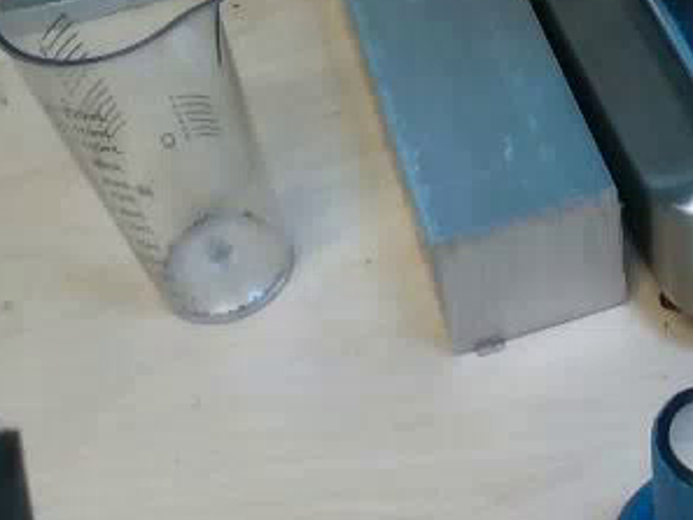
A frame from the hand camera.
How far into the scene is point [236, 150], counting from the camera (m)?
=> In this image, the depth of point [236, 150] is roughly 0.371 m.
How far into the scene is point [680, 197], counting from the camera (m)?
=> In this image, the depth of point [680, 197] is roughly 0.346 m.
How far into the scene is point [145, 292], counting from the camera (m)?
=> In this image, the depth of point [145, 292] is roughly 0.428 m.
